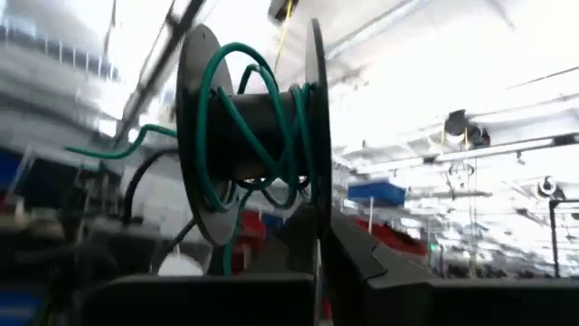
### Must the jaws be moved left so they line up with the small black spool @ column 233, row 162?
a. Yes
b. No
a

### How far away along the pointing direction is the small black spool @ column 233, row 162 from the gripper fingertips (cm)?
1cm

